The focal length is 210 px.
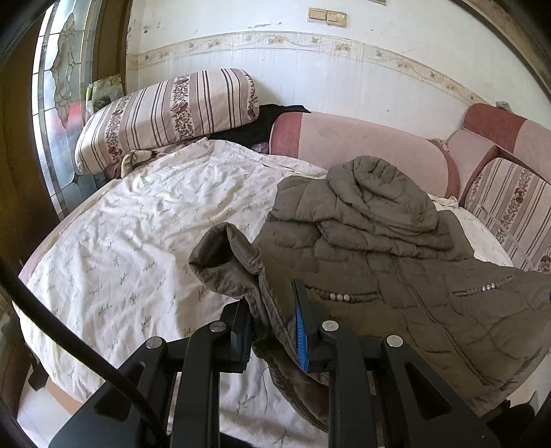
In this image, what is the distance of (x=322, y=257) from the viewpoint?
1.066 feet

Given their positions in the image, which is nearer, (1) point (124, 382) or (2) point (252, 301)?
(1) point (124, 382)

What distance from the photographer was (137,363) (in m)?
0.050

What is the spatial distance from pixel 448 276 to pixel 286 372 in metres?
0.380

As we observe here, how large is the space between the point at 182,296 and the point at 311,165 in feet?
1.879

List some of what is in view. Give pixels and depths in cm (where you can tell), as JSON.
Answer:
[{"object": "striped pillow", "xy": [168, 113], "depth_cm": 56.6}, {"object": "pink cushion", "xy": [351, 145], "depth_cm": 64.0}, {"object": "jacket", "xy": [396, 262], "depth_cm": 33.0}, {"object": "folded-over sleeve", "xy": [223, 262]}, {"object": "bed sheet", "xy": [138, 220], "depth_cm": 39.1}, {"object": "stained-glass window", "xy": [58, 103]}]

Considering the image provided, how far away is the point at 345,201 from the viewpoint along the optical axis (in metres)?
0.390

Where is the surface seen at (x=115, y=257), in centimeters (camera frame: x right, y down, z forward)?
(-28.1, 4.8, 29.7)

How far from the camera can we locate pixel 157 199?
0.467 metres

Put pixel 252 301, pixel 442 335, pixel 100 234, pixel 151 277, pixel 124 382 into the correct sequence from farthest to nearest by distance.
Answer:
pixel 100 234 > pixel 151 277 > pixel 442 335 > pixel 252 301 > pixel 124 382

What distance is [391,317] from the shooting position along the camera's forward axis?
228 millimetres

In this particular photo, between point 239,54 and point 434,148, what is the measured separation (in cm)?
93.8

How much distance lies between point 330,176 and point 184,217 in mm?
329

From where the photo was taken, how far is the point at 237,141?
2.359 feet

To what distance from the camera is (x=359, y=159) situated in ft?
1.536

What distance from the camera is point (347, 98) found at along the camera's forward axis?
76.7 cm

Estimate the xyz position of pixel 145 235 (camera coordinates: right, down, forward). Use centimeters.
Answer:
(-24.7, 1.0, 35.5)

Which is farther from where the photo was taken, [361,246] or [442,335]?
[361,246]
